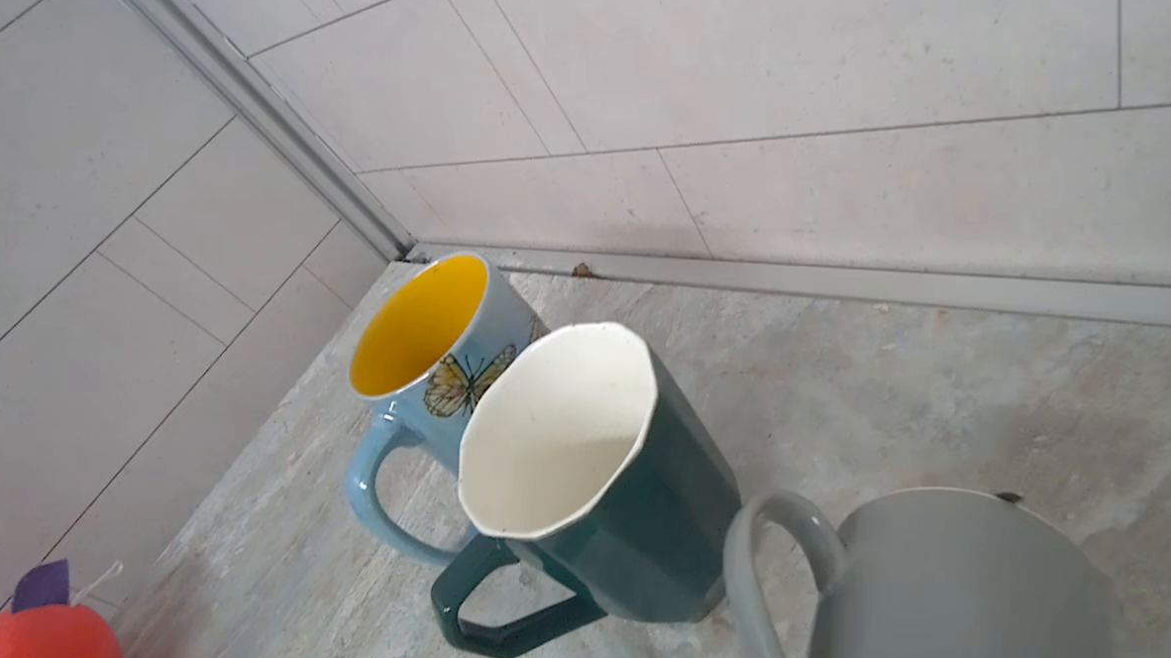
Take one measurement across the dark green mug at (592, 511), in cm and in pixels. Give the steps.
Real span ≈ 12.0 cm
Edge pixels: (568, 631), (629, 330)
Apparent span = √((629 - 568)² + (631 - 330)²) = 307 px
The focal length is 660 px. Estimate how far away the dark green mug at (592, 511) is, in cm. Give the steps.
Distance = focal length × real span / apparent span = 660 × 12.0 / 307 = 25.8 cm
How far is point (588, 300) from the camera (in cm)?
46.8
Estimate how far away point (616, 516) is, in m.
0.220
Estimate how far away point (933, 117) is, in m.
0.301
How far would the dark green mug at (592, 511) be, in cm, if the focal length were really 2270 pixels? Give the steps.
Distance = focal length × real span / apparent span = 2270 × 12.0 / 307 = 88.7 cm
